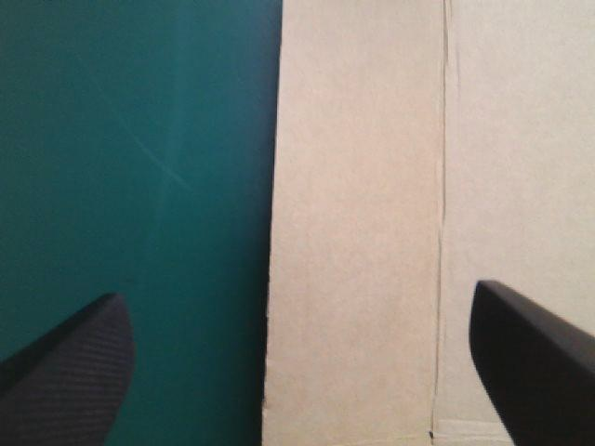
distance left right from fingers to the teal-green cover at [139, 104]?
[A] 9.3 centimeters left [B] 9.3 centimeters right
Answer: A
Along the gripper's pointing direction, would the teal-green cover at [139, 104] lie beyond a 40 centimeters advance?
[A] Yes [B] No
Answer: B
